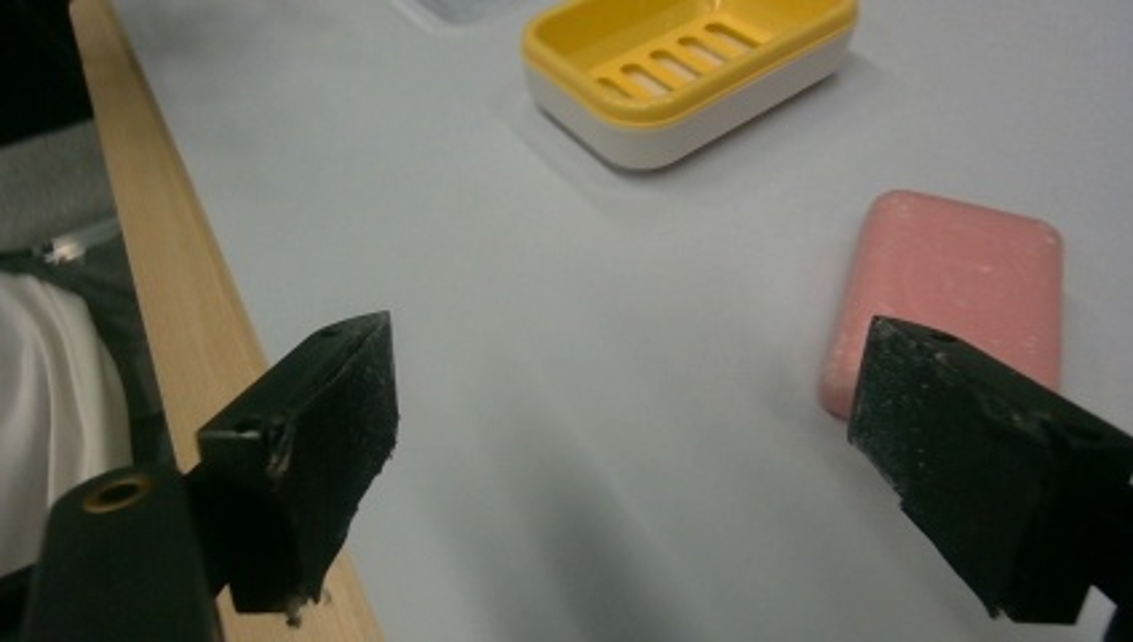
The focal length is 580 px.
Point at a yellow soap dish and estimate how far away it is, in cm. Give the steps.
Pixel: (656, 73)
Opposite edges: (527, 84), (811, 84)
Size in the image = 811 - 527 = 284 px
Real size: about 12.1 cm
Distance from the camera = focal length * real size / size in the image = 580 * 12.1 / 284 = 24.7 cm
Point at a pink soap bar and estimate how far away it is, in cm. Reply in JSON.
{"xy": [957, 260], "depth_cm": 16.1}
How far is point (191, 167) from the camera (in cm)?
28.1
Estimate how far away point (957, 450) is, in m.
0.072
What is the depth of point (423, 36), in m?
0.330
